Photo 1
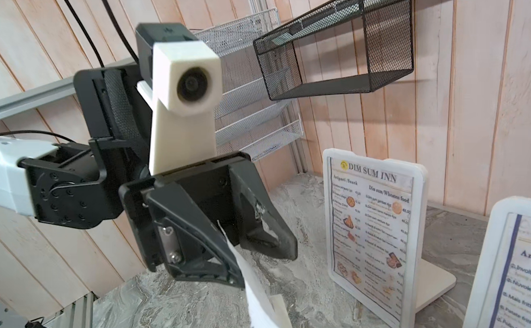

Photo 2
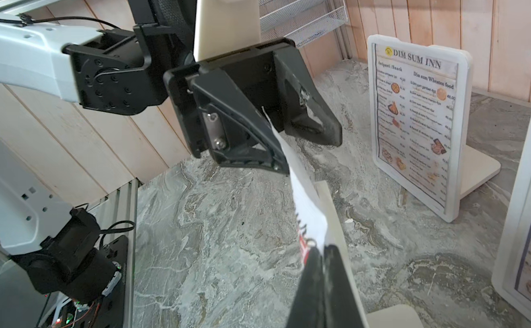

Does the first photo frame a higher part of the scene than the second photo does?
Yes

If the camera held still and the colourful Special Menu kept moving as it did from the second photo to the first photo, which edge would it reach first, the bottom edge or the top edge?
The bottom edge

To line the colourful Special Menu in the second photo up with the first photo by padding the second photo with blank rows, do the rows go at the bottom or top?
Top

